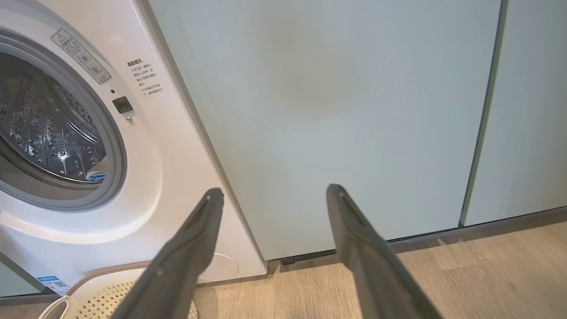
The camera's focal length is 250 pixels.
Say the depth of the surface at [103, 310]. (in inches) -> 22.7
What's the camera's distance to the surface at [119, 230] in inches? -> 20.1
how far behind the surface at [191, 274], depth-wise, is the surface at [103, 42] in inches? -> 9.2
Is the surface at [94, 318] more than 46 inches from where the picture was taken? (yes/no) -> no
Has the surface at [10, 222] got more than 10 inches of space between it and the camera? (yes/no) -> yes
what depth is the surface at [47, 304] at
(in inches) -> 27.1
